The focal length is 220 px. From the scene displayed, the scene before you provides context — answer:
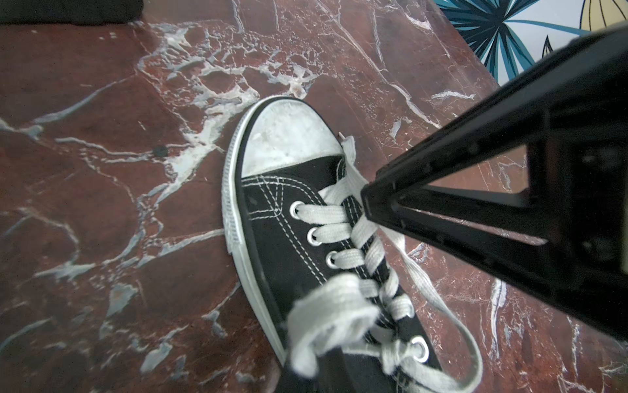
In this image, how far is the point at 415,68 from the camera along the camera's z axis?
0.317 m

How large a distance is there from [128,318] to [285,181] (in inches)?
3.87

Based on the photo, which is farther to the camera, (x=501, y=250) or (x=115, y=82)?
(x=115, y=82)

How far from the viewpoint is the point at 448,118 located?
0.992 ft

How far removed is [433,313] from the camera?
176 millimetres

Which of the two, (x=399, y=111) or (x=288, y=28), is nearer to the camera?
(x=288, y=28)

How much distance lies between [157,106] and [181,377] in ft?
0.493

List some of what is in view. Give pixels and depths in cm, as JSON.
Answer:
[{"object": "scuffed white toe cap", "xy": [288, 136], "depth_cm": 13.2}]

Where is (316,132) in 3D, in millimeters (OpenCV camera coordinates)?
(2, -37, 140)

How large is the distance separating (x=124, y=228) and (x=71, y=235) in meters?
0.021

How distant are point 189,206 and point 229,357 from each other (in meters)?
0.082

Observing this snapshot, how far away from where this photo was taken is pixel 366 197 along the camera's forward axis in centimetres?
9.7

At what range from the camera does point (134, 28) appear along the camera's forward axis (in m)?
0.163

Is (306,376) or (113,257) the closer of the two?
(306,376)

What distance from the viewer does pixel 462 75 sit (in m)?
0.377

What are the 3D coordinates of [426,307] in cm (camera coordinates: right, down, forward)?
(9.0, 8.3, 17.5)

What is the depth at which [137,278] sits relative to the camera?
0.368 ft

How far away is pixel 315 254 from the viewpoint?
0.400 feet
